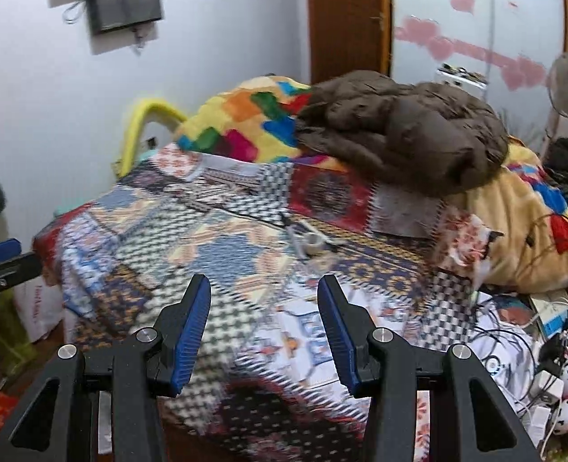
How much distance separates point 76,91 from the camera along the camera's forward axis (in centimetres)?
87.2

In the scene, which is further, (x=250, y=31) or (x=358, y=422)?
(x=250, y=31)

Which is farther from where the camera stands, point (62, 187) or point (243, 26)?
point (243, 26)

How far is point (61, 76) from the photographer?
77.0 cm

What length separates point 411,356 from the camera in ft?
0.23

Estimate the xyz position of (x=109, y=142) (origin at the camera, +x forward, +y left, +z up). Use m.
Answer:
(1.151, 0.887, 0.446)

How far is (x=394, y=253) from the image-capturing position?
49.1 cm

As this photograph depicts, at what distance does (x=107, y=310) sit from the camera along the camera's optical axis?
434 mm

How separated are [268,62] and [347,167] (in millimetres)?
2029

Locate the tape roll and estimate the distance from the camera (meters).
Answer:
(314, 244), 0.488 meters

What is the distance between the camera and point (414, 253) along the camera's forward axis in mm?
497

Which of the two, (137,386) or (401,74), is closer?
(137,386)

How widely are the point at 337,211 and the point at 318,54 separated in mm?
2611

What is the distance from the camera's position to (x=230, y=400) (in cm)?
35.3

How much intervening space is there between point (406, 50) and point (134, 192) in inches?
80.12

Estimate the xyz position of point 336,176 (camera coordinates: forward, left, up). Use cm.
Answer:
(61.6, -12.1, 12.3)

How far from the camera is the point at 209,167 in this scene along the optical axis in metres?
0.82

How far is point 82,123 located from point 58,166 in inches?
9.31
